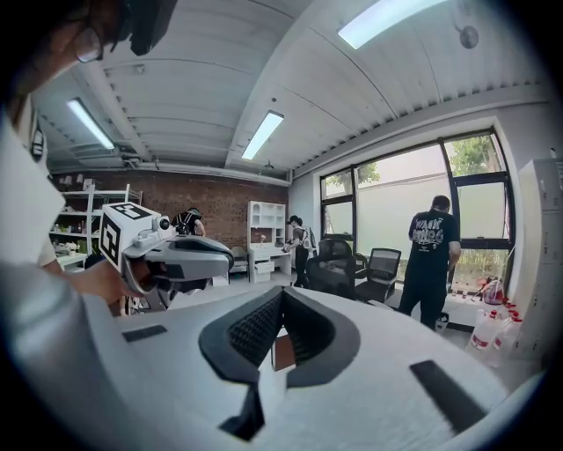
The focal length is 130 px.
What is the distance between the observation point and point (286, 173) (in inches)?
154.35

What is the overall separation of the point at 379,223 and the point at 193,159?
435.3 cm

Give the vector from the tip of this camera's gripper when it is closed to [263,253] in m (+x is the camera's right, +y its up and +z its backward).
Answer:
(-0.466, -0.693, -2.937)

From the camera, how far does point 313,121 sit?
176.1cm

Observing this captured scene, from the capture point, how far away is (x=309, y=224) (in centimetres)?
332.2

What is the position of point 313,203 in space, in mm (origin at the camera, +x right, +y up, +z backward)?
(746, 438, -3217)

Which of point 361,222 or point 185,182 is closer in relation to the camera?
point 361,222

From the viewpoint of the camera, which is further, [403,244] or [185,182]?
[185,182]

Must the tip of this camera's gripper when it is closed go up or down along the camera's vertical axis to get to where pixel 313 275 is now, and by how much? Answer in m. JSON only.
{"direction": "down", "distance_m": 0.383}

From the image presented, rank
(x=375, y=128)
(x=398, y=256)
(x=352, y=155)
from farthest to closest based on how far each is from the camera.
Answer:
(x=352, y=155) > (x=375, y=128) > (x=398, y=256)

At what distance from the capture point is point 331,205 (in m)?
3.12

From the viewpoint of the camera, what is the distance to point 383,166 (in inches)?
80.71

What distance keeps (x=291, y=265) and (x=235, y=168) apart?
10.355 feet

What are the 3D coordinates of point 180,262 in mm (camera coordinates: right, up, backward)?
(-113, -44, -120)

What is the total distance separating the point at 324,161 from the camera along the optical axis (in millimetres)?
2742

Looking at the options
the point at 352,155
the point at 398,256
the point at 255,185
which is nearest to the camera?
the point at 398,256

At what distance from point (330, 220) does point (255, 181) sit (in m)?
2.27

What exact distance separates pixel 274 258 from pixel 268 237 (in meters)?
0.65

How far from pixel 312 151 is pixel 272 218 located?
6.367ft

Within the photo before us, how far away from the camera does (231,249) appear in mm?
3157

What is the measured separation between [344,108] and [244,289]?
11.751 ft

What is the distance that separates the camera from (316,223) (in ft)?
10.61

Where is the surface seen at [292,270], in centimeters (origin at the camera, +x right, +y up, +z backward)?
(26.3, -144.7, -373.8)

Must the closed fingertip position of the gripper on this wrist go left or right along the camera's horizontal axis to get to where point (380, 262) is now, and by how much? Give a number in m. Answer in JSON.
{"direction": "right", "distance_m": 1.464}

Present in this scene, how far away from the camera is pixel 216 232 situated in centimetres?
306.3

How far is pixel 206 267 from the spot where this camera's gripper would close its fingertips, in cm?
8.2

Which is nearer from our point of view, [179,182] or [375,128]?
[375,128]
